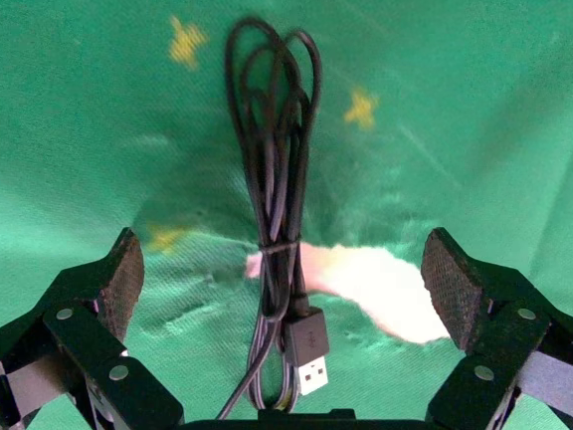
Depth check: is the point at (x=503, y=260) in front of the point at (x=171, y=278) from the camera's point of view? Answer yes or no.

No.

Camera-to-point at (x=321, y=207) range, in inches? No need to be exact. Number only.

7

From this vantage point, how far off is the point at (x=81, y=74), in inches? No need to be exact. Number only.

6

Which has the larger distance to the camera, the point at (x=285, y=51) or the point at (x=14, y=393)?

point at (x=285, y=51)

